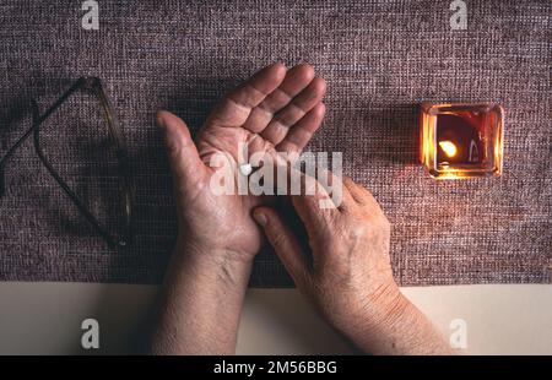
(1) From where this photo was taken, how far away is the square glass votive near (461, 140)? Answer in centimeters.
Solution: 72cm
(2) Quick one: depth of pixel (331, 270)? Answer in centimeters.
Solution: 71cm
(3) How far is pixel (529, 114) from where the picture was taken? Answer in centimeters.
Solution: 75cm
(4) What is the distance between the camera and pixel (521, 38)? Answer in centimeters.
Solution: 74cm
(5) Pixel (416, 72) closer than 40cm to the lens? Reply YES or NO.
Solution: NO
